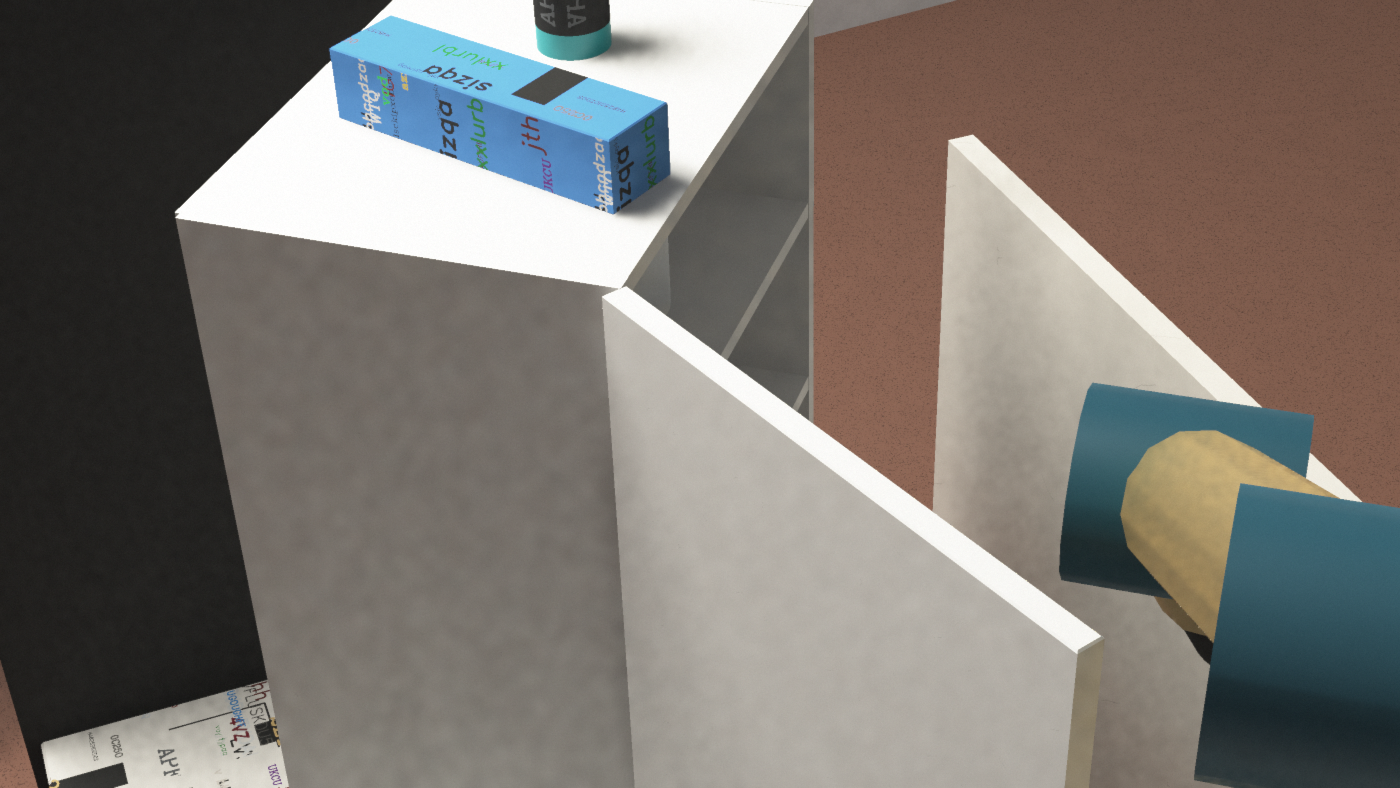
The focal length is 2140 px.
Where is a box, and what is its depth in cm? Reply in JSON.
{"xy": [503, 112], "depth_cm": 106.6}
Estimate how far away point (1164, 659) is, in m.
1.44
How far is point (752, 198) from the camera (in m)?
1.32
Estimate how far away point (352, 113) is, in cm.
113.7
